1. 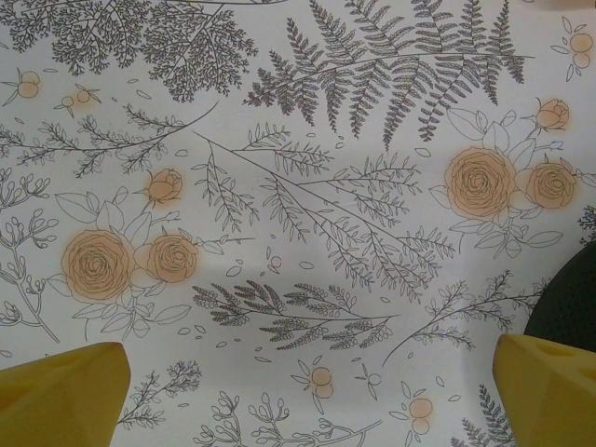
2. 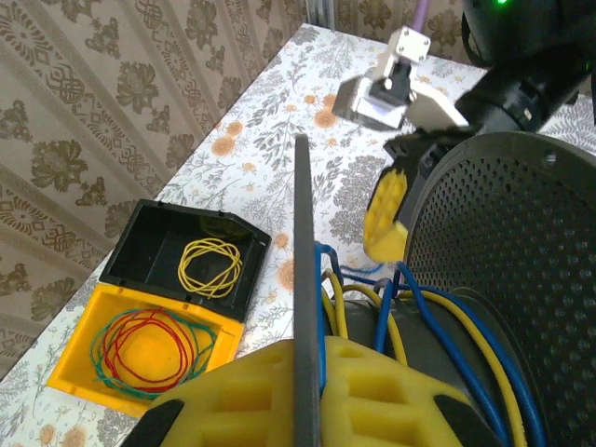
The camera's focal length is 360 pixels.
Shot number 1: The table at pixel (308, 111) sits 0.201 meters from the camera.
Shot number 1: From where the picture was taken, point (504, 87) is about 0.204 meters away.
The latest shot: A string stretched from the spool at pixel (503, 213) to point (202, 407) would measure 0.105 meters.
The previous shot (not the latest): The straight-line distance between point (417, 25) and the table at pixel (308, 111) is 0.080 meters.
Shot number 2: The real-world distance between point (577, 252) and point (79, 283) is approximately 0.594 meters.
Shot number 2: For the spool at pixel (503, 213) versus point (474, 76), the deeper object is point (474, 76).
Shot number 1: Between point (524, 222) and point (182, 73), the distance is 0.209 meters.
